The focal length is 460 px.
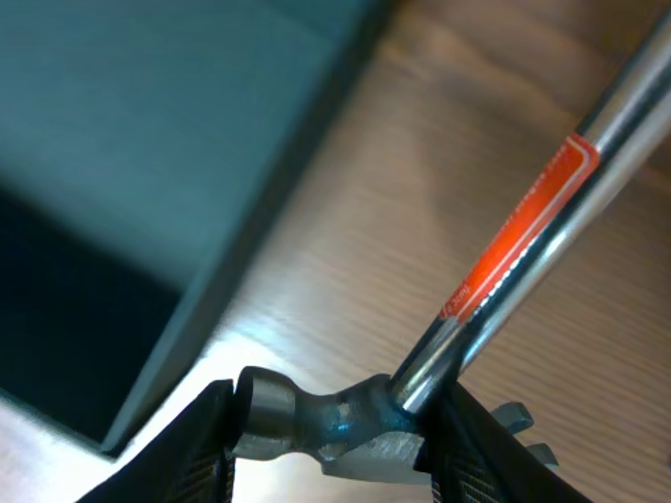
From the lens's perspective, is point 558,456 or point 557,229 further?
point 558,456

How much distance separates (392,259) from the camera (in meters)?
0.224

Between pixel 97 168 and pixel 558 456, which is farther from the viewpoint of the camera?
pixel 558 456

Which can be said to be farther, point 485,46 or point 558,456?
point 558,456

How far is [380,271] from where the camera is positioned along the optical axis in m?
0.225

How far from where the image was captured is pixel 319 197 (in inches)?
8.66

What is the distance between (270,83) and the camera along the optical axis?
0.692 ft

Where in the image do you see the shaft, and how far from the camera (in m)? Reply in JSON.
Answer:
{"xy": [541, 210], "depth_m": 0.073}

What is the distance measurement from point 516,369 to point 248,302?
0.140 meters

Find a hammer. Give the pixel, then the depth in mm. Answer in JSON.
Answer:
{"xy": [332, 419], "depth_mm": 91}

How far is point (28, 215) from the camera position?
220 mm

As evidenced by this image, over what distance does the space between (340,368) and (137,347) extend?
0.338 feet

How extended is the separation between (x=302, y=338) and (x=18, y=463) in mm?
171

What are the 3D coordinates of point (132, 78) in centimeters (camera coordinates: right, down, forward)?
(-9.6, -8.2, 21.1)

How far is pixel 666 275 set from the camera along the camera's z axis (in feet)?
0.734

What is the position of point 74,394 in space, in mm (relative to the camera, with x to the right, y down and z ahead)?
(-103, 56, 175)

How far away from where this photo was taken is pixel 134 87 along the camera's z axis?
0.694ft

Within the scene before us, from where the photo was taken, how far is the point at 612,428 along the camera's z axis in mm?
235

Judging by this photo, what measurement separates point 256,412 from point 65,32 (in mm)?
213
